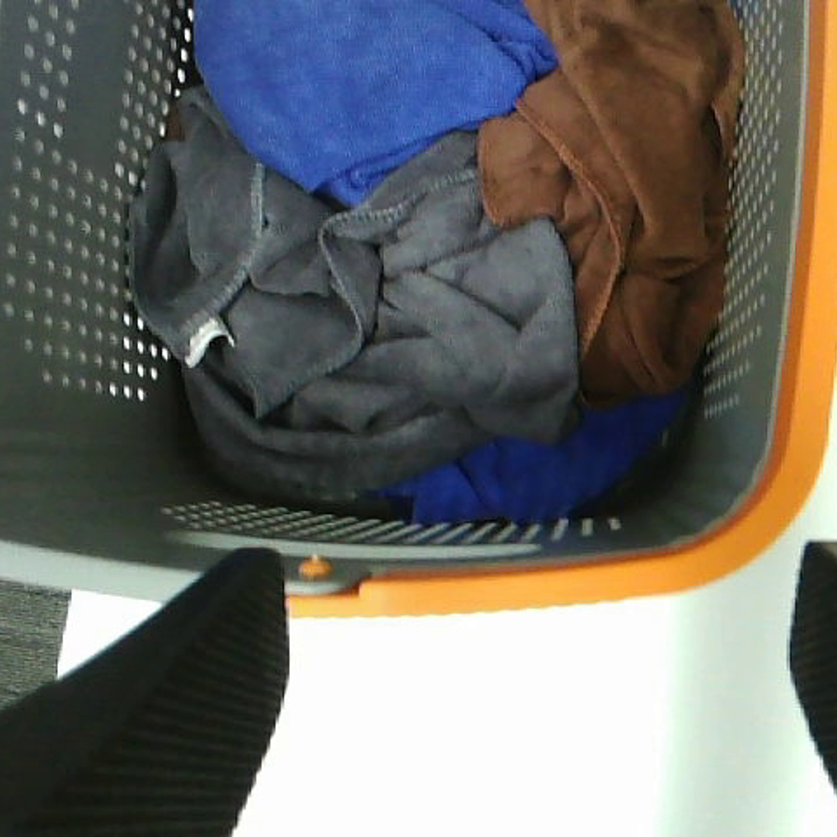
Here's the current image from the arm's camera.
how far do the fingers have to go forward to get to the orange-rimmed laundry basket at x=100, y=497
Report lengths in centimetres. 16.2
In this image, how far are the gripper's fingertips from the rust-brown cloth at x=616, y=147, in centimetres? 25.1
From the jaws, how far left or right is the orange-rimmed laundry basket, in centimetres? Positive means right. -14.6
